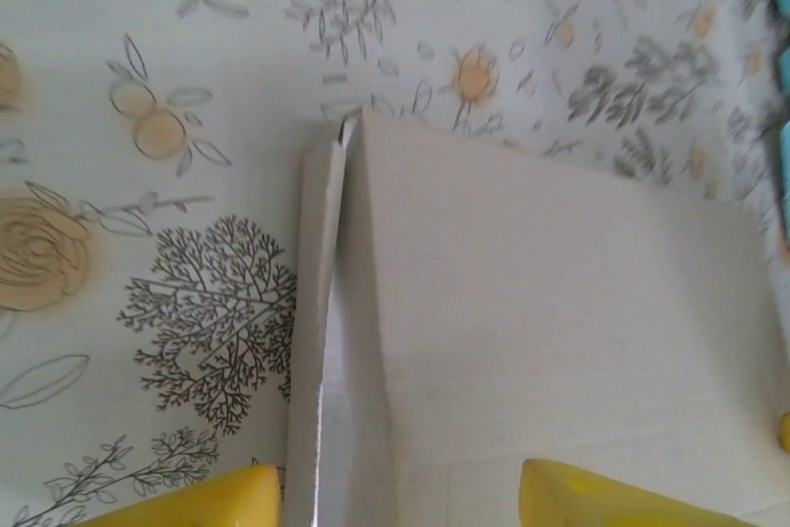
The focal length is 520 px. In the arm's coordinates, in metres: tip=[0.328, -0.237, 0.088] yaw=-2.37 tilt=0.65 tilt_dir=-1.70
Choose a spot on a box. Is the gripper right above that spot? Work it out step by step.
Box: pixel (539, 307)
Spot straight below the gripper: (292, 412)
Offset right in the picture ≈ 0.063 m
Offset up in the picture ≈ 0.027 m
Picture right, in the arm's axes = (cos(yaw), sin(yaw)) = (cos(-2.37), sin(-2.37)) = (-0.717, -0.697)
Picture up, in the arm's axes = (-sin(yaw), cos(yaw)) = (0.697, -0.717)
Move = offset right · picture right + offset up · picture up = 0.063 · (-0.717, -0.697) + 0.027 · (0.697, -0.717) = (-0.026, -0.063) m
Goal = tip + move = (0.328, -0.237) + (-0.026, -0.063) = (0.302, -0.300) m
Length of the move = √((-0.026)² + (-0.063)²) = 0.068 m
Lined up (within 0.02 m)? 0.068 ≥ 0.02, so no
